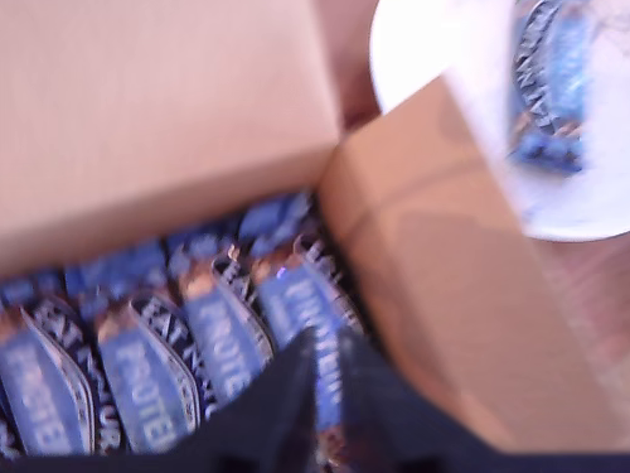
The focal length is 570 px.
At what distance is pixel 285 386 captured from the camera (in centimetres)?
10.5

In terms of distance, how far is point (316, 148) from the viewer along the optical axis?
0.703ft

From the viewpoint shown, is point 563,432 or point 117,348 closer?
point 563,432

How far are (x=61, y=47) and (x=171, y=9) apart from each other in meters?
0.04

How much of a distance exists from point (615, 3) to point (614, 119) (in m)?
0.07

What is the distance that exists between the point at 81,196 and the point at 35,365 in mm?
87

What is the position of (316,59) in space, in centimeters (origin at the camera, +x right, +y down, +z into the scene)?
(0.1, -6.5, 20.7)

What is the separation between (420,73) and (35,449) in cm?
26.3

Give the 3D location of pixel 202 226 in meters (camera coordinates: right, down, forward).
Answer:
(-0.052, -0.005, 0.262)

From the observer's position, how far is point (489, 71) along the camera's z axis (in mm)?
333

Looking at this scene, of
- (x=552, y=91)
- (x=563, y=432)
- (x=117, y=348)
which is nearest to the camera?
(x=563, y=432)

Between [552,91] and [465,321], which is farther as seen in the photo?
[552,91]

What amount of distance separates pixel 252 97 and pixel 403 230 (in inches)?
2.83

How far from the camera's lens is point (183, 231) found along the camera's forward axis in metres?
0.26

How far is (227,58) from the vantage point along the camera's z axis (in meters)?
0.20

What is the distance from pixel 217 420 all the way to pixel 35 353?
0.590 ft

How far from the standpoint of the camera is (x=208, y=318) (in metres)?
0.25

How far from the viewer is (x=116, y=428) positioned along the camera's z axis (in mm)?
236

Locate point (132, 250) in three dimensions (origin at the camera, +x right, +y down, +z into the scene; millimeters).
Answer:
(-83, 6, 258)

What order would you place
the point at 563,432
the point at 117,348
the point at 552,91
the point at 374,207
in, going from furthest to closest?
1. the point at 552,91
2. the point at 117,348
3. the point at 374,207
4. the point at 563,432

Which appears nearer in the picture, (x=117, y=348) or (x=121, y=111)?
(x=121, y=111)

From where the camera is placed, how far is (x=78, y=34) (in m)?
0.18

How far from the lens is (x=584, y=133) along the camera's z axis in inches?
13.07
